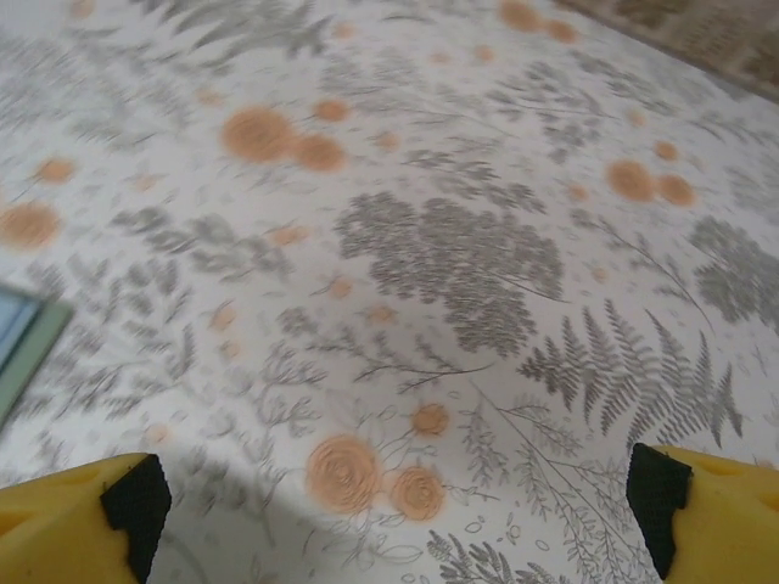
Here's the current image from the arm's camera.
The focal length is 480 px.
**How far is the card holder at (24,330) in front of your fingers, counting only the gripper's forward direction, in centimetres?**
14.2 centimetres

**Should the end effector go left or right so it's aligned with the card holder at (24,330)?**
Left

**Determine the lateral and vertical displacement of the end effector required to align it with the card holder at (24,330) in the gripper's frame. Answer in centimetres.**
Left: 18.9 centimetres, then down: 4.8 centimetres

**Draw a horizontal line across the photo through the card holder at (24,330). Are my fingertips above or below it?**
Below

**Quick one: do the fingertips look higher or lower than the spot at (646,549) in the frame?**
Higher

